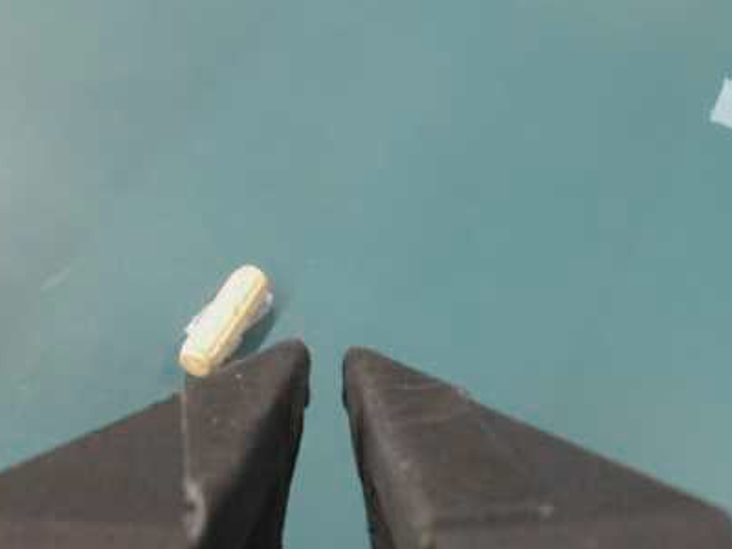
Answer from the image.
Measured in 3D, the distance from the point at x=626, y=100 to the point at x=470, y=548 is 0.235 metres.
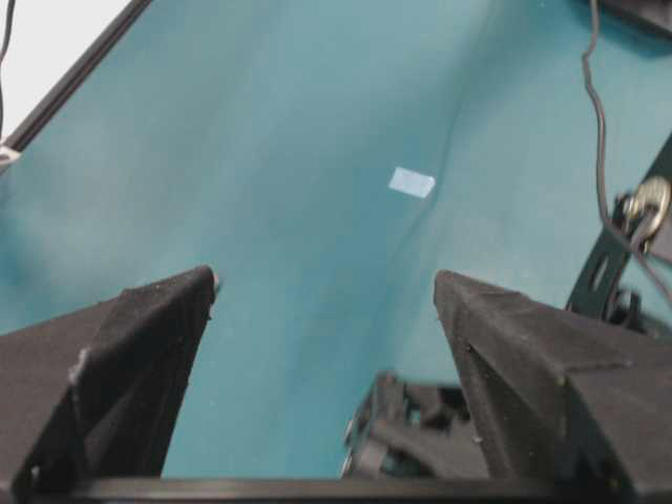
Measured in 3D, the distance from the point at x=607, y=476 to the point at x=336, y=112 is 0.406 metres.
